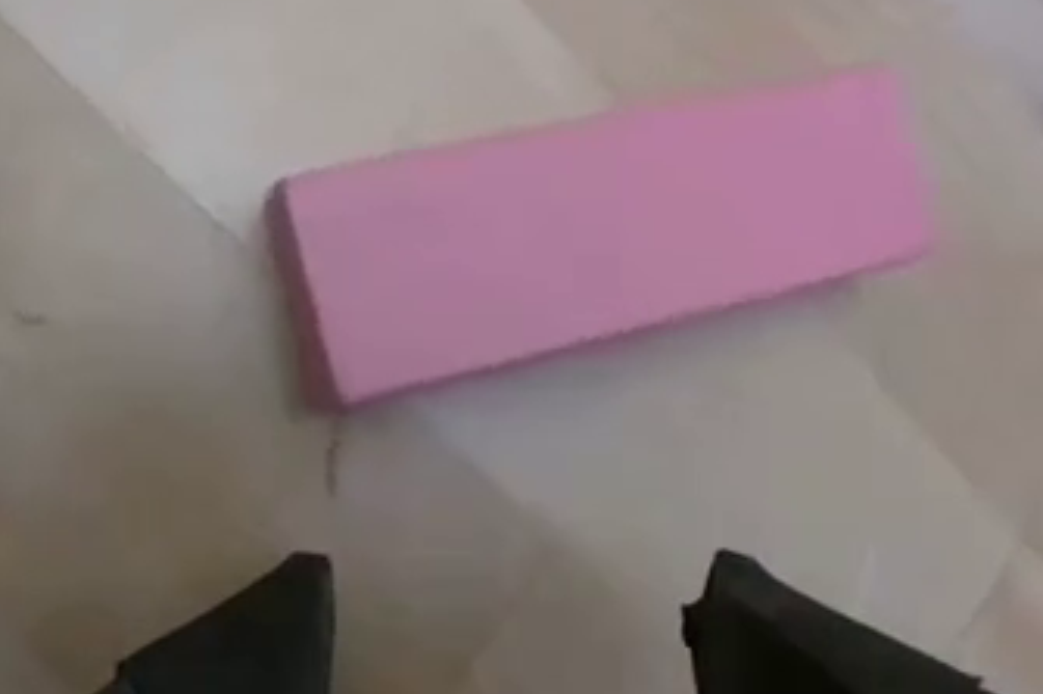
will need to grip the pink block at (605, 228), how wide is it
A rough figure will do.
Somewhere near 2 centimetres.

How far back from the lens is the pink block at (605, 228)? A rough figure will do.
Around 11 centimetres.

